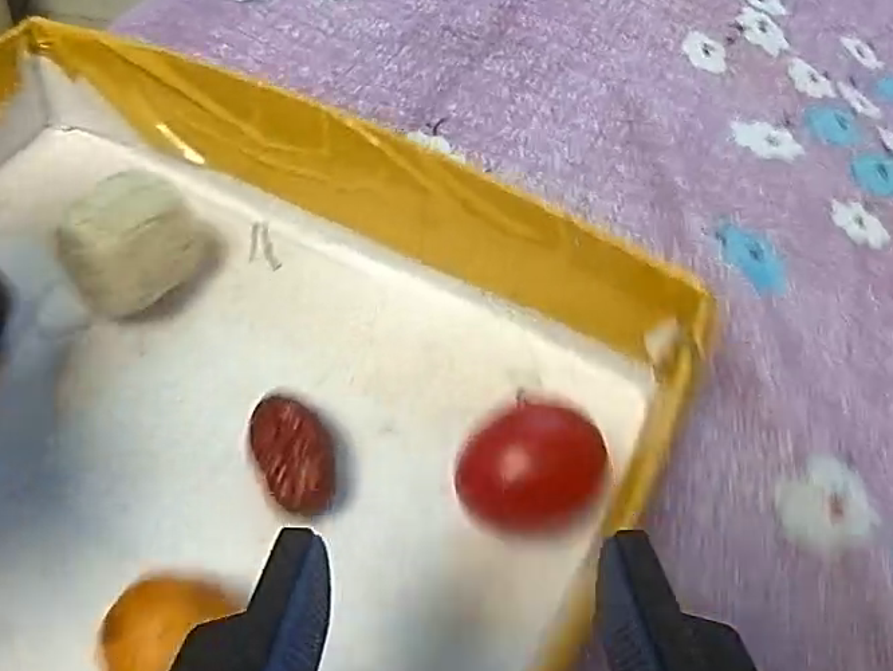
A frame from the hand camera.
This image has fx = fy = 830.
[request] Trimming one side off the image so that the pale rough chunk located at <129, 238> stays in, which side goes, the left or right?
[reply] Right.
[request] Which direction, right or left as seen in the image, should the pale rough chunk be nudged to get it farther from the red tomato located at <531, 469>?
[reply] Left.
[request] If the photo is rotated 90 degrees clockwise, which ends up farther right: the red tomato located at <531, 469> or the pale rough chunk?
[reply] The pale rough chunk.
